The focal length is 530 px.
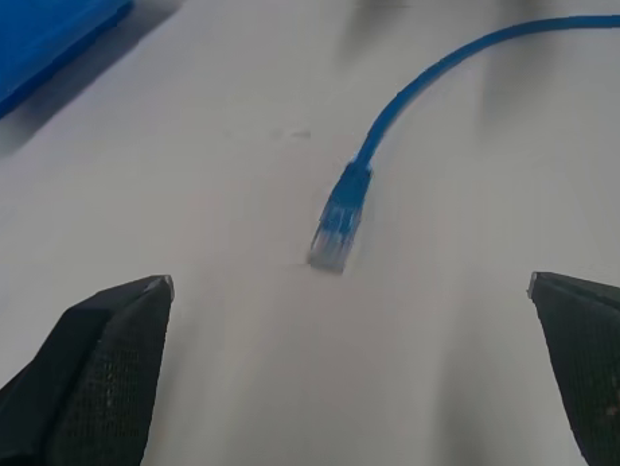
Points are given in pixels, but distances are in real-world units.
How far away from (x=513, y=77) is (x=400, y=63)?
0.158 feet

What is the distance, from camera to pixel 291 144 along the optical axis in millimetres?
198

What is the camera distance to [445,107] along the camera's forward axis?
0.212 metres

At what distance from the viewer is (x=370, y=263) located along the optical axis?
6.51 inches

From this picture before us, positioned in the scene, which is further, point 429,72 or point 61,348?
point 429,72

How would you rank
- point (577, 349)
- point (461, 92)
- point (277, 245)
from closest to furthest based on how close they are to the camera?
point (577, 349), point (277, 245), point (461, 92)

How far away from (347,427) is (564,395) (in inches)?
2.38

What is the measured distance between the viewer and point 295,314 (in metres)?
0.155

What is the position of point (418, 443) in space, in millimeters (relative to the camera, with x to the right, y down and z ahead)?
(27, 53, 131)

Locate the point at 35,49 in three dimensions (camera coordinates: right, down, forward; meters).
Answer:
(-0.097, -0.065, 0.186)

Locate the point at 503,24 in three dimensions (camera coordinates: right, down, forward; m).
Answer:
(0.091, -0.098, 0.251)

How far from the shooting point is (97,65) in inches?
9.13

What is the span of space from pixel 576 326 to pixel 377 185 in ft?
0.348

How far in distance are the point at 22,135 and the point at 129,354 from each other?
0.162 metres

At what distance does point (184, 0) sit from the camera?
26.2 centimetres

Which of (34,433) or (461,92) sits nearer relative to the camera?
(34,433)

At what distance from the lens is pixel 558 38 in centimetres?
24.4

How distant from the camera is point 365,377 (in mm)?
142

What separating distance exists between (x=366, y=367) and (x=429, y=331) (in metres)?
0.021

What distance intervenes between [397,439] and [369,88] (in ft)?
0.464

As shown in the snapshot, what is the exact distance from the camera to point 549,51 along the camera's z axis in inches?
9.33

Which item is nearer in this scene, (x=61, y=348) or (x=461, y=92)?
(x=61, y=348)

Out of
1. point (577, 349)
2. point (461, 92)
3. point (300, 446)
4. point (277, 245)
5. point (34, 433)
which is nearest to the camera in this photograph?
point (34, 433)
